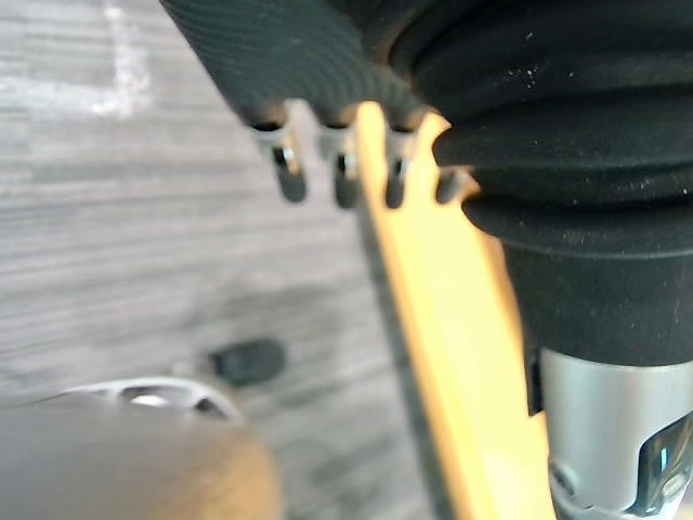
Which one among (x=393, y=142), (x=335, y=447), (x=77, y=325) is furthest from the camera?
(x=335, y=447)

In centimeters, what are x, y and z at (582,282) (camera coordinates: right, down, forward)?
(4.3, 0.2, 6.3)

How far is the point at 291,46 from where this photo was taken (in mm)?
78

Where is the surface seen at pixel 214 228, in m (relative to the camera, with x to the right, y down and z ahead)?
(-0.243, -0.074, 0.561)

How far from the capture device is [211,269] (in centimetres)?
54.1

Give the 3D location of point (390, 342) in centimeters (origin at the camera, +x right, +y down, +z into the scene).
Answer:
(6.5, 14.0, 64.3)

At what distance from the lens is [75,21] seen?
1.840 feet

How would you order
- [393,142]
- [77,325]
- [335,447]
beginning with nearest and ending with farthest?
1. [393,142]
2. [77,325]
3. [335,447]

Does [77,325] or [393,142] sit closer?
[393,142]

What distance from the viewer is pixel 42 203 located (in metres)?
0.470

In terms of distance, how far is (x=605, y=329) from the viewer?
0.063 m

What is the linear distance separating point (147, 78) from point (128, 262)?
34.5cm

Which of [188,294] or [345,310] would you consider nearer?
[188,294]

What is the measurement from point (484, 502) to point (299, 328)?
14.04 inches

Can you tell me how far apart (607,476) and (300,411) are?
0.522 m

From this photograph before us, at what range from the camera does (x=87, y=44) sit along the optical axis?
0.558m

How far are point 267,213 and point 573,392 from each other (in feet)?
1.938

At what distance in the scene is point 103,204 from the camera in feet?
1.649

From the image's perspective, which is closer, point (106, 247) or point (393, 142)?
point (393, 142)

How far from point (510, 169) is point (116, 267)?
57.3 centimetres

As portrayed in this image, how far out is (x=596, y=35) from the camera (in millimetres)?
45

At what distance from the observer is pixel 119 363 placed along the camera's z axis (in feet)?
1.511

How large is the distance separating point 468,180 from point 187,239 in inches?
20.30
